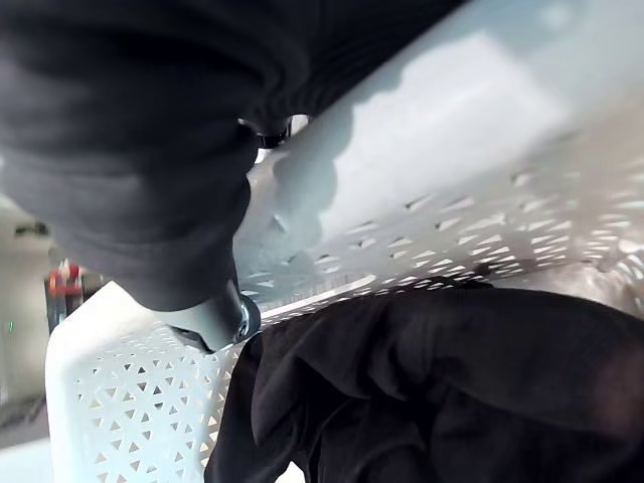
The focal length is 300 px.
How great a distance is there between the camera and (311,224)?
0.236 feet

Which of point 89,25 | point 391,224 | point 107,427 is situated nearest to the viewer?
point 89,25

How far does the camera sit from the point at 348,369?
14.2 centimetres

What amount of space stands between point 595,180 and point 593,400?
83 millimetres

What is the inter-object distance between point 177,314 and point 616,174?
0.110m

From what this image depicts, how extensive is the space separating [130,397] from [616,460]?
0.231 m

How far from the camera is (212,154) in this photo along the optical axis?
0.048 m

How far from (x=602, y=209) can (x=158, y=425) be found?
0.249m

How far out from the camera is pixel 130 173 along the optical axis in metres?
0.042

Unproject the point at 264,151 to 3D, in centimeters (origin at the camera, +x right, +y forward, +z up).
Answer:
(-1.3, 8.0, 2.7)

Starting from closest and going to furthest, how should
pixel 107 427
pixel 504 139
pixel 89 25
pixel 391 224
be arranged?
pixel 89 25 < pixel 504 139 < pixel 391 224 < pixel 107 427

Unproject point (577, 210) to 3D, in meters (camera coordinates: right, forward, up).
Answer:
(0.080, 0.092, 0.013)

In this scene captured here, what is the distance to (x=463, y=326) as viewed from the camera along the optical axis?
0.133 meters

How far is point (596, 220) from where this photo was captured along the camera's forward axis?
107 millimetres

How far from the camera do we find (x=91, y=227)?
0.048m

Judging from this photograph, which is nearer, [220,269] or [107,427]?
[220,269]

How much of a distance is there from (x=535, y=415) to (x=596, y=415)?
0.061 ft

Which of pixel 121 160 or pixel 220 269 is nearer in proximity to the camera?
pixel 121 160

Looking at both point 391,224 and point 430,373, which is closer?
point 391,224

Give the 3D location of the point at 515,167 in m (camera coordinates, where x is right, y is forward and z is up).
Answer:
(0.039, 0.059, 0.017)

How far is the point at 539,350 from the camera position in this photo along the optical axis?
118 mm

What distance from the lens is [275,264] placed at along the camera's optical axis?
0.086 m
